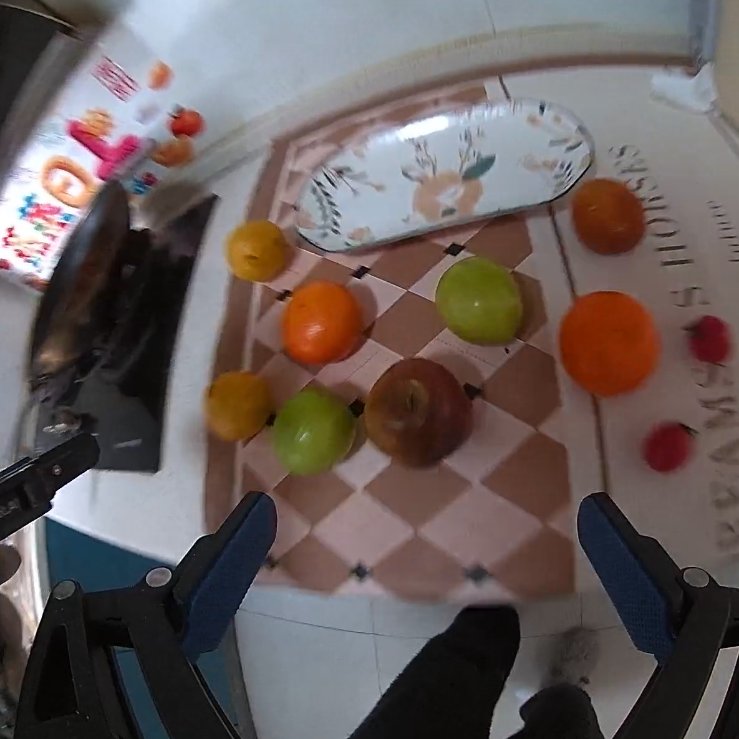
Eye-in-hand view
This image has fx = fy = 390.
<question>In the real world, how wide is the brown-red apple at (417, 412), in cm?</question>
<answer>6.4 cm</answer>
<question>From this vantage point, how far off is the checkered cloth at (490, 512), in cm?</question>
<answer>23.2 cm</answer>
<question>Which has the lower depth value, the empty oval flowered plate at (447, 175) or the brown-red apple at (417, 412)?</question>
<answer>The brown-red apple</answer>
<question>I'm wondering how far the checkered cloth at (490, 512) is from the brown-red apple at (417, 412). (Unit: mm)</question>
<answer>81 mm</answer>
